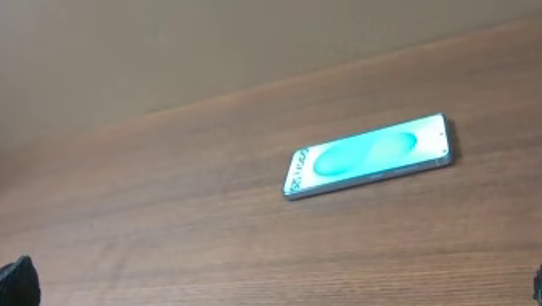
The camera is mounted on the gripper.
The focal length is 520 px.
Question: In 3D, how far are the fingertips from the phone? Tell me briefly.
Answer: About 35.2 cm.

